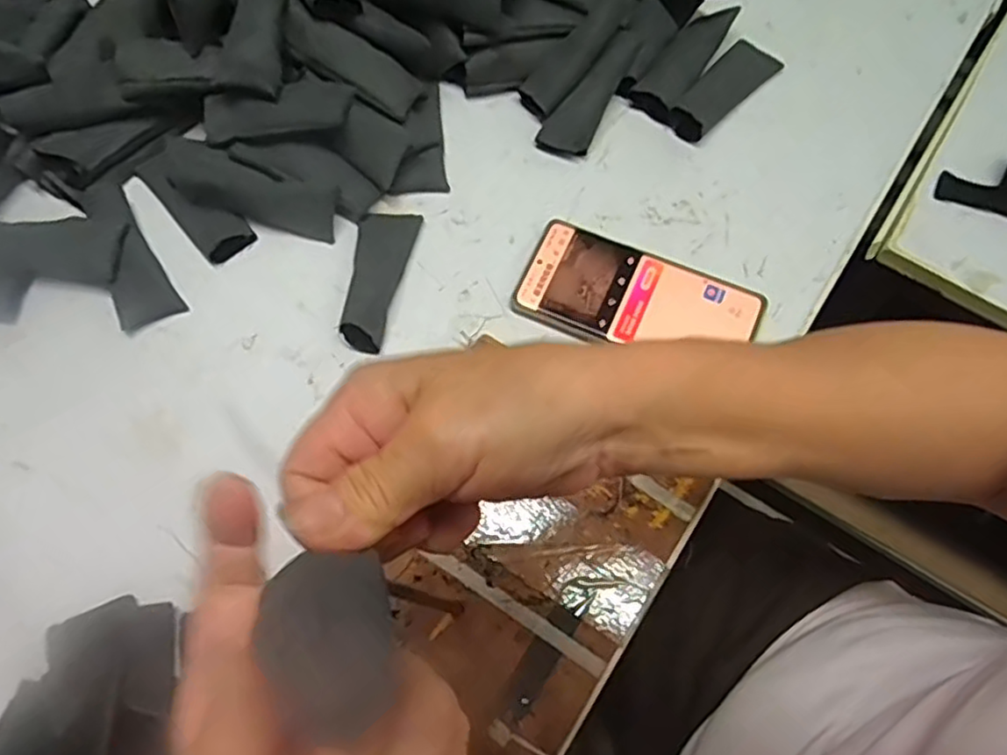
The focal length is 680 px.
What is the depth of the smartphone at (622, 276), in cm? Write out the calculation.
Edges: (532, 255), (753, 337)
Real size across the line of sight ≈ 16.0 cm
Size in the image = √((753 - 532)² + (337 - 255)²) = 236 px
Depth = focal length × real size / size in the image = 680 × 16.0 / 236 = 46.1 cm
